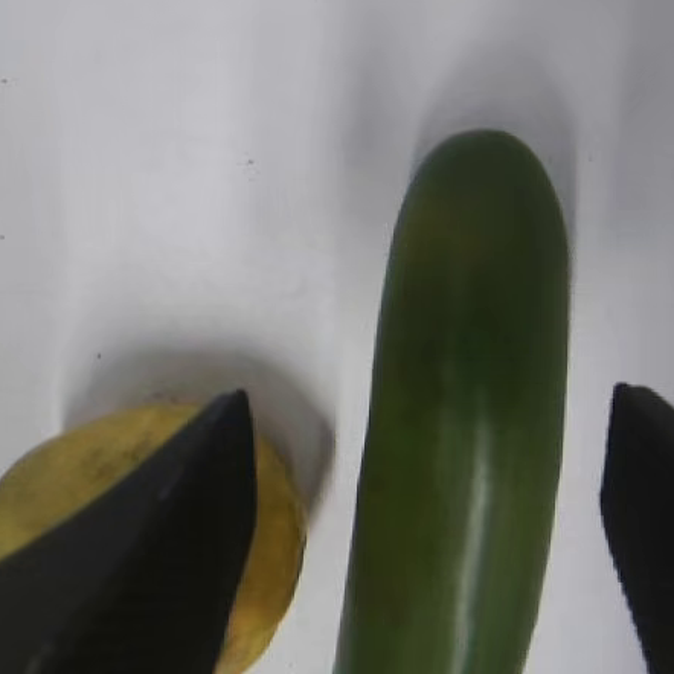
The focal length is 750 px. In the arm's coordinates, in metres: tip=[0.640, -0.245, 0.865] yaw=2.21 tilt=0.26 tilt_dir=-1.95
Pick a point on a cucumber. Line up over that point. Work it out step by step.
Cucumber: pixel (459, 467)
Where the gripper would land: (443, 382)
Offset right in the image ≈ 0.004 m
Offset up in the image ≈ -0.017 m
Image right, in the arm's axes = (cos(yaw), sin(yaw)) = (cos(2.21), sin(2.21)) = (-0.597, 0.803)
Image up, in the arm's axes = (-sin(yaw), cos(yaw)) = (-0.803, -0.597)
Move = offset right × image right + offset up × image up = 0.004 × (-0.597, 0.803) + (-0.017) × (-0.803, -0.597) = (0.011, 0.013) m
New position = tip + move = (0.640, -0.245) + (0.011, 0.013) = (0.651, -0.232) m
Length of the move = √(0.011² + 0.013²) = 0.017 m
Lined up already (within 0.02 m)? 0.017 < 0.02, so yes
